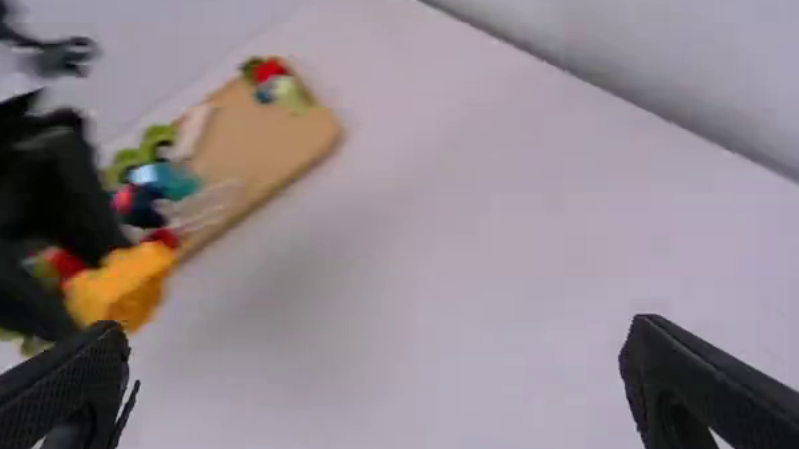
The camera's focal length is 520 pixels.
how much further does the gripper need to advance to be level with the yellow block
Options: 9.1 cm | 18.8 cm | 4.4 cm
9.1 cm
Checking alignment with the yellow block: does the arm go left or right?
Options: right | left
left
